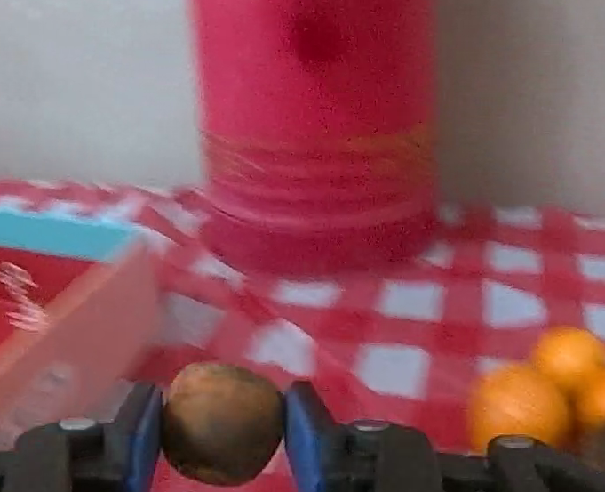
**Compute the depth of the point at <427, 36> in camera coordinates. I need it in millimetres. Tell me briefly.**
Maybe 346 mm.

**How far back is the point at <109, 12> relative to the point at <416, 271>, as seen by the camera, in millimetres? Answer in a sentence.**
The point at <109, 12> is farther by 131 mm.

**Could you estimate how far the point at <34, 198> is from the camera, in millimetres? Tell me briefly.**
Close to 495 mm.

